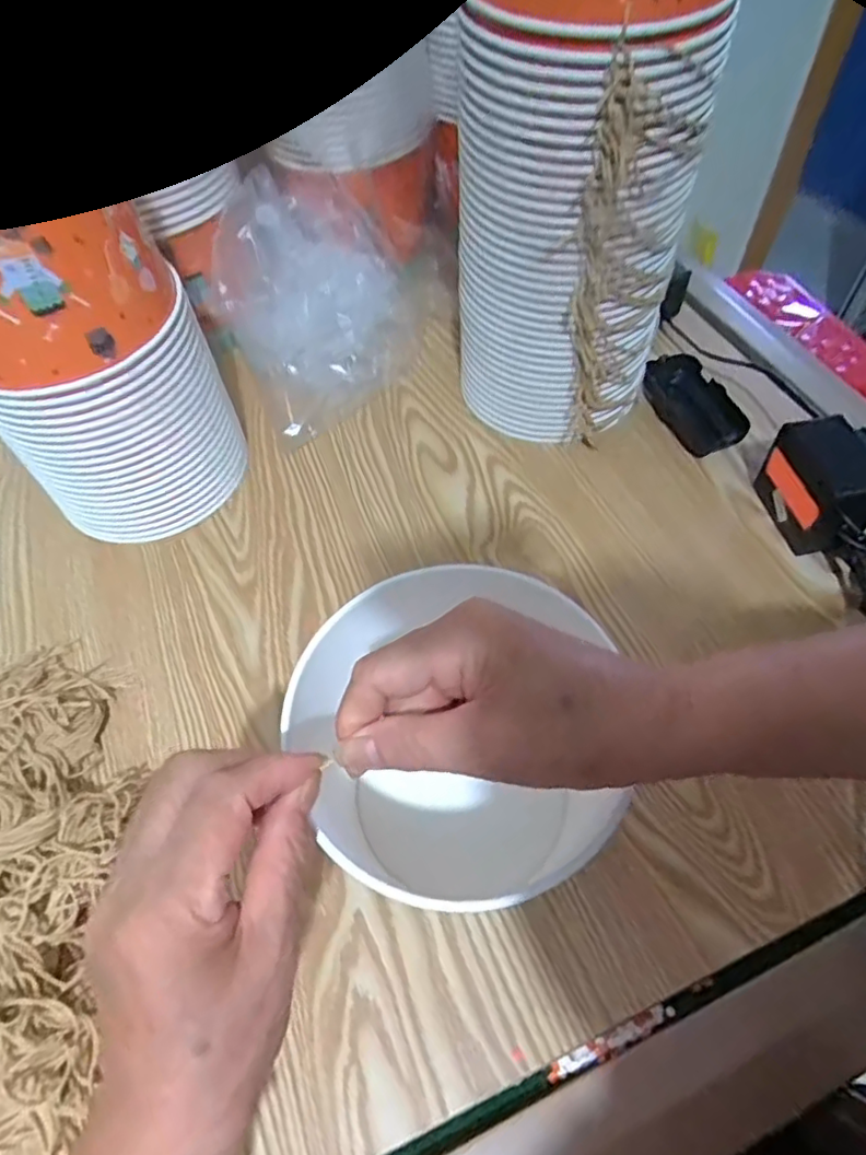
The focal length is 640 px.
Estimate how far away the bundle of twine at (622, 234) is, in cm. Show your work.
Opposite edges: (659, 93), (573, 434)
Physical span ≈ 25.5 cm
Apparent span = √((659 − 573)² + (434 − 93)²) = 352 px
Depth = focal length × physical span / apparent span = 640 × 25.5 / 352 = 46.4 cm
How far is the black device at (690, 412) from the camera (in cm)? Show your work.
Opposite edges: (652, 359), (729, 448)
Physical span ≈ 10.5 cm
Apparent span = √((729 − 652)² + (448 − 359)²) = 118 px
Depth = focal length × physical span / apparent span = 640 × 10.5 / 118 = 56.9 cm
